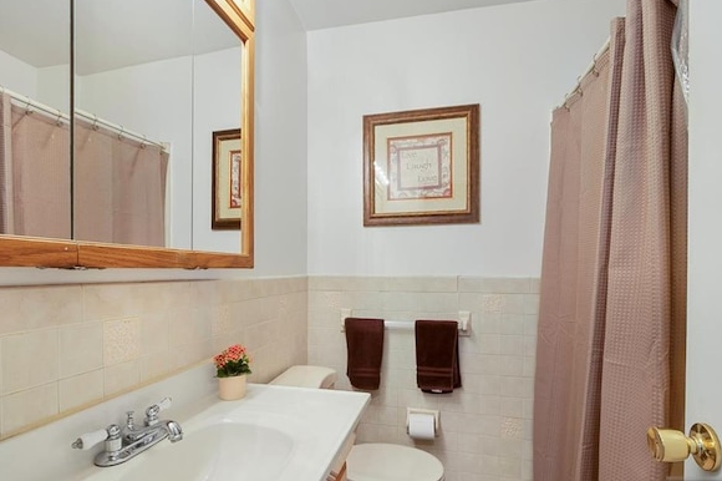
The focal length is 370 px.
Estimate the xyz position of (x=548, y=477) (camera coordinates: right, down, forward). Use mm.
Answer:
(778, 989, 1545)

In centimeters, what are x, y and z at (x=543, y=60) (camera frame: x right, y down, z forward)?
(88, -87, 184)

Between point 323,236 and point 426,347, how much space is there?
0.79 meters

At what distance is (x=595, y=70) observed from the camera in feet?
4.03

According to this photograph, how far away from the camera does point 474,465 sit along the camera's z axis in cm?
180

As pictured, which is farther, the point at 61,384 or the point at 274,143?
the point at 274,143

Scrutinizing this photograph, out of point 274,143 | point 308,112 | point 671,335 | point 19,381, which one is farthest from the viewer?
point 308,112

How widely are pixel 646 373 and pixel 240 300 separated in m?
1.16

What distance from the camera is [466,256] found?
1.87 m

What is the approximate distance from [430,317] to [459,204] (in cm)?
58

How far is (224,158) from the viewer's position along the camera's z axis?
4.04ft

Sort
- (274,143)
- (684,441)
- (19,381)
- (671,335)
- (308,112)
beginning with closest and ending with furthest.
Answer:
(684,441)
(19,381)
(671,335)
(274,143)
(308,112)

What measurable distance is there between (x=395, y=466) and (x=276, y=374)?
0.63m

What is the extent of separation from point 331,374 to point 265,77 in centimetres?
134

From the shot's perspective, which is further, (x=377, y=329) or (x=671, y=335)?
(x=377, y=329)

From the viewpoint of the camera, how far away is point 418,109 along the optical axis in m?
1.94

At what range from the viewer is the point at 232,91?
1280mm

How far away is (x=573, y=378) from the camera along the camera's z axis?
4.34 feet

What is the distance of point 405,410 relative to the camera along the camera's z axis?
6.14ft

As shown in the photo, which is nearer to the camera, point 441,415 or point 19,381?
point 19,381

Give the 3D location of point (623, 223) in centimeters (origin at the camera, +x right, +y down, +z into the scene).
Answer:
(64, -4, 94)

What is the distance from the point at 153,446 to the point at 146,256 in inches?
16.6

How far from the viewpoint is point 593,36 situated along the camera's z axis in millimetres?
1807
